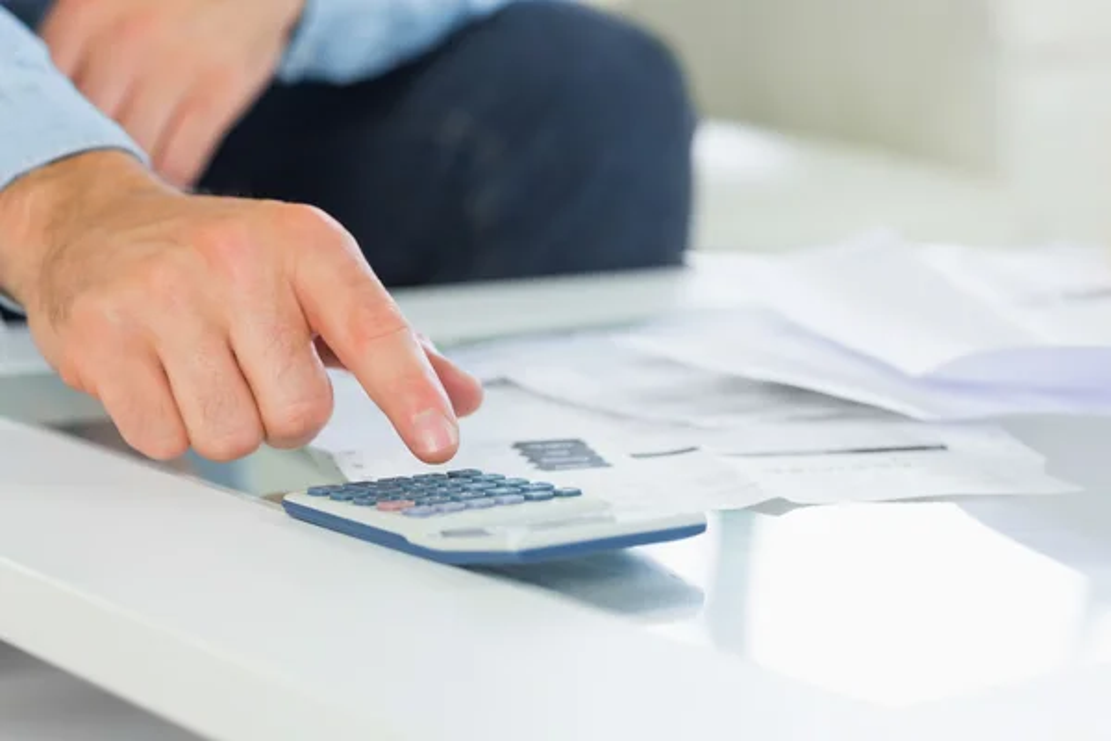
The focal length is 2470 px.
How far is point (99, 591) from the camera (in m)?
0.75
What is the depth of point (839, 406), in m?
1.02
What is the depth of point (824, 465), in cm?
92.0
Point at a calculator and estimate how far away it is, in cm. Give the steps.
Position in the image: (482, 517)
Edge pixels: (282, 502), (704, 528)
Size in the image = sqrt((704 - 282)^2 + (528 - 502)^2) = 423 px
Real size ≈ 13.5 cm
Depth = focal length * real size / size in the image = 2470 * 13.5 / 423 = 78.8 cm
